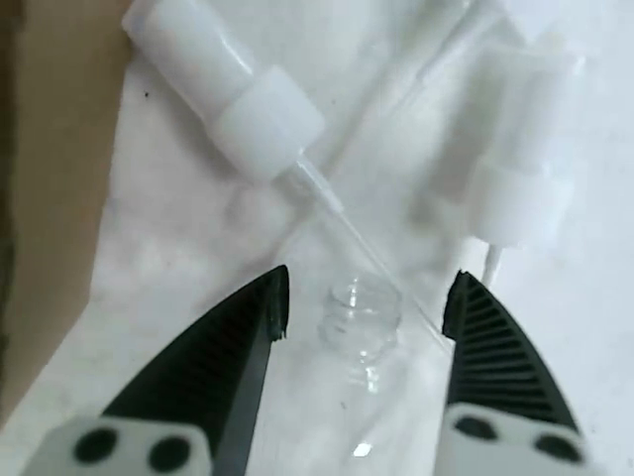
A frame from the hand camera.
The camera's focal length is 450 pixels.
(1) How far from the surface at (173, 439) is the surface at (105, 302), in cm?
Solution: ~8.5 cm
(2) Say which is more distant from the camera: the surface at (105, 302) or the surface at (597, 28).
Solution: the surface at (105, 302)
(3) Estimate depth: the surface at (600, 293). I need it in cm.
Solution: ~15.0 cm
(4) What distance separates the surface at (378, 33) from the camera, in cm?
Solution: ~12.3 cm
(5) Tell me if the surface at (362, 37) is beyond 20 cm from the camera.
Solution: no
